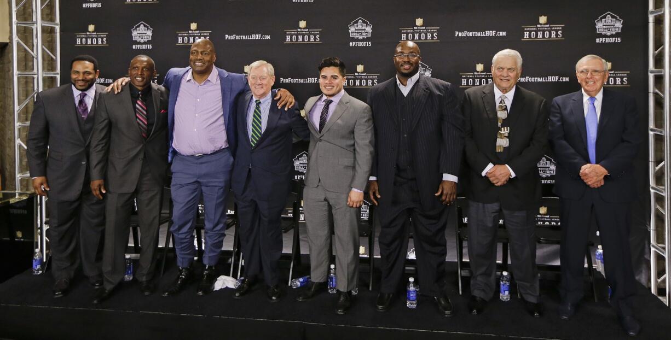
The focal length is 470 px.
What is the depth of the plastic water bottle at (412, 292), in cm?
309.2
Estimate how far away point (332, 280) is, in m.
3.326
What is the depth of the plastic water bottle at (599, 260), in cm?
384.0
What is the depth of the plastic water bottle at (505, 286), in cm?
318.2
